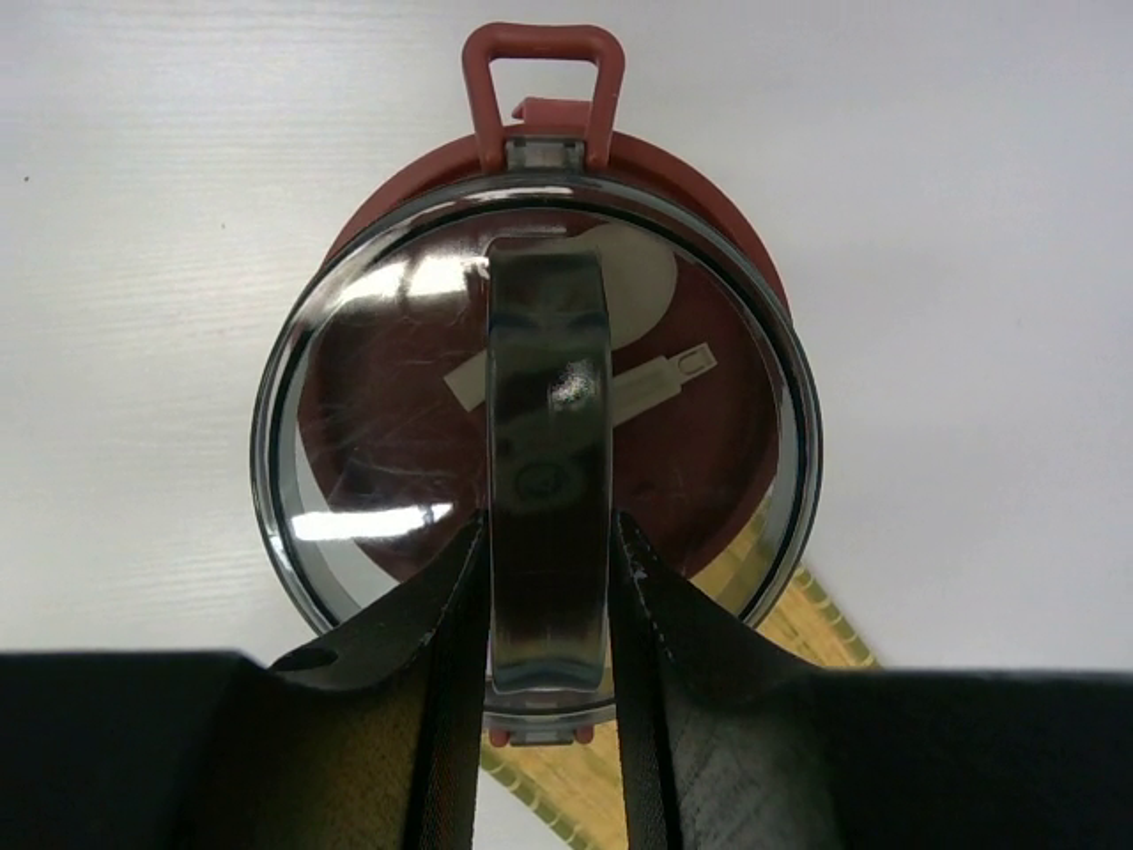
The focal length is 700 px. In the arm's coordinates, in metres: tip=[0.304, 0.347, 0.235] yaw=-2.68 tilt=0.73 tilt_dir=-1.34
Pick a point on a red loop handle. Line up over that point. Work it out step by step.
Red loop handle: pixel (498, 39)
Where the gripper would land: (548, 524)
Offset right in the image ≈ -0.006 m
Offset up in the image ≈ 0.107 m
Image right, in the arm's axes = (cos(yaw), sin(yaw)) = (cos(-2.68), sin(-2.68)) = (-0.895, -0.445)
Image up, in the arm's axes = (-sin(yaw), cos(yaw)) = (0.445, -0.895)
Move = offset right × image right + offset up × image up = -0.006 × (-0.895, -0.445) + 0.107 × (0.445, -0.895) = (0.053, -0.093) m
New position = tip + move = (0.304, 0.347) + (0.053, -0.093) = (0.357, 0.254) m
Distance to move = √(0.053² + (-0.093)²) = 0.107 m
Lined up to begin with (within 0.02 m)? 0.107 ≥ 0.02, so no
